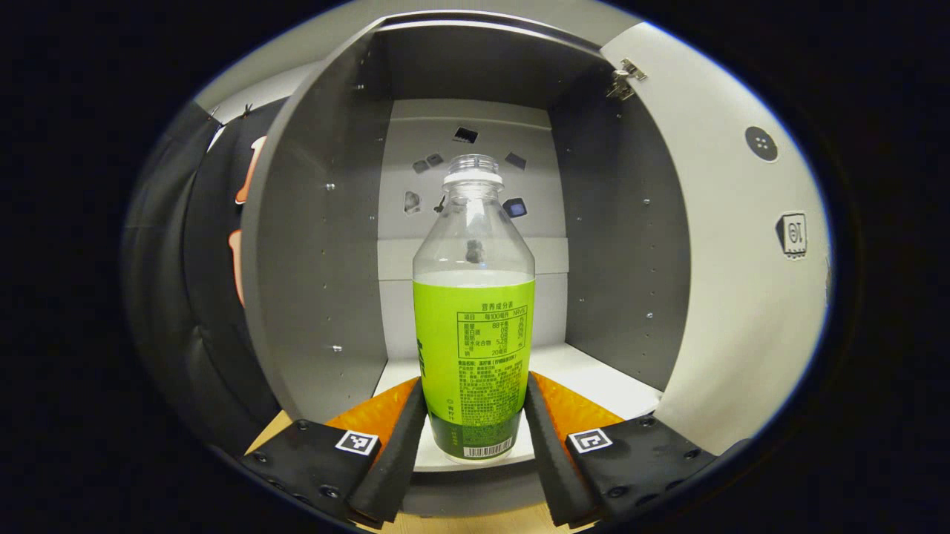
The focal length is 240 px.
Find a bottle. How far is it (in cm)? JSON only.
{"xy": [473, 262], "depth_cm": 9.7}
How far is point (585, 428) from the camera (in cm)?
7.1
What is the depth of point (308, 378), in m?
0.13
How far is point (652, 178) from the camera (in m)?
0.19
